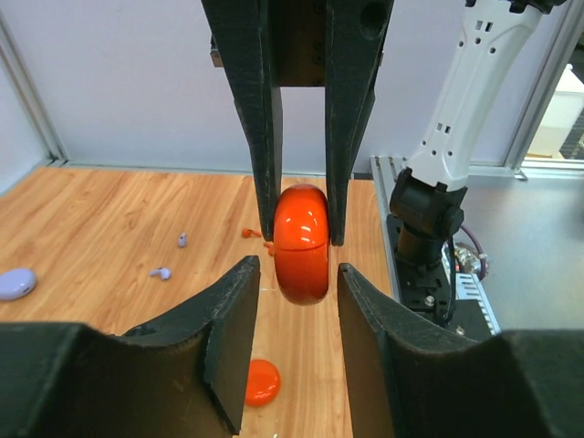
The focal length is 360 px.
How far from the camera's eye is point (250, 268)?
0.417 ft

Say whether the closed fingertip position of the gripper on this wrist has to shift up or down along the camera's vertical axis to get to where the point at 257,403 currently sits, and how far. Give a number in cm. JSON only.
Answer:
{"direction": "down", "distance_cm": 16.9}

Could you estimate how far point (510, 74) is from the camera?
0.654 m

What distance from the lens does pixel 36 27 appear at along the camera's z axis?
2.200 ft

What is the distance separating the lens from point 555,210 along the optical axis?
2.112 ft

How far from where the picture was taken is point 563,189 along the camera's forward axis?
694 millimetres

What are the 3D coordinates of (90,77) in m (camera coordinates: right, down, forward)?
(-0.424, -0.297, 0.722)

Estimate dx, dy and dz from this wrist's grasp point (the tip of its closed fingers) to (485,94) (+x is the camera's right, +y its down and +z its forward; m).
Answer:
(0.198, -0.153, 0.221)

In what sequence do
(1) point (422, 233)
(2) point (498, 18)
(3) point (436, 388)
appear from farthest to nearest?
(1) point (422, 233)
(2) point (498, 18)
(3) point (436, 388)

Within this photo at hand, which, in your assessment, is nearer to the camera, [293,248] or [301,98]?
[293,248]

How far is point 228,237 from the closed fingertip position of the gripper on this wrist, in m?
0.446

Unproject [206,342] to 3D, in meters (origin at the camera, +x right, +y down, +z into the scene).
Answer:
(-0.018, 0.024, 0.070)

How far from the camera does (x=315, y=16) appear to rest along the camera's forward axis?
5.34 inches

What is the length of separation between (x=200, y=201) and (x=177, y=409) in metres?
0.624

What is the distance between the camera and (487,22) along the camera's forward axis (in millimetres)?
343

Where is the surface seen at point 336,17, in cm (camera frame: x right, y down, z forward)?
(1.2, -6.2, 10.6)

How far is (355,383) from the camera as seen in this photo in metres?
0.094

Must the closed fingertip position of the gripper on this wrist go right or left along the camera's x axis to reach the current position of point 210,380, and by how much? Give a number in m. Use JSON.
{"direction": "left", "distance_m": 0.017}

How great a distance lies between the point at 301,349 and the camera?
16.77 inches

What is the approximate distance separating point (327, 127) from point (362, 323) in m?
0.070

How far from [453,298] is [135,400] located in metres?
0.480

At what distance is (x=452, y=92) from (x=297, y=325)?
1.075ft

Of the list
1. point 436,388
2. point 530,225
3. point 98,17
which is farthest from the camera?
point 98,17

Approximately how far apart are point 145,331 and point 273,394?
0.340 meters

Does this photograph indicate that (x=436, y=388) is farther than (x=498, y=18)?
No

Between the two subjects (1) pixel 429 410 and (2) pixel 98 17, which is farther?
(2) pixel 98 17

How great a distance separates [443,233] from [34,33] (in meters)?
0.819
